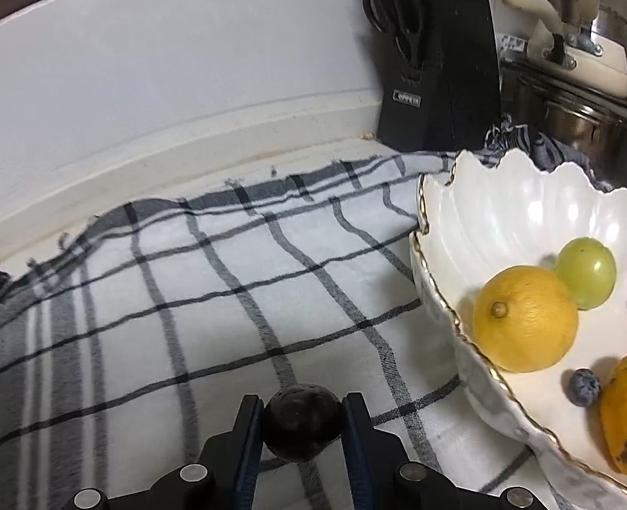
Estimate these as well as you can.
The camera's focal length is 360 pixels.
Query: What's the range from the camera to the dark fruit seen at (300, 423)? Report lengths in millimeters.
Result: Looks like 101mm.
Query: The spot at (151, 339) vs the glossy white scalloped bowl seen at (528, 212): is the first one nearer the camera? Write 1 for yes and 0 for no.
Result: 1
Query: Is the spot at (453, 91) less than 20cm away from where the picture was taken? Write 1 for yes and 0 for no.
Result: 0
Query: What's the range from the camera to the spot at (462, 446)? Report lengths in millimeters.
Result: Around 142mm.
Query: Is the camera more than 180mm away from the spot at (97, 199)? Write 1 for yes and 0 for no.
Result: 1
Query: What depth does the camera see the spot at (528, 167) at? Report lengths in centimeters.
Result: The depth is 24.8cm.
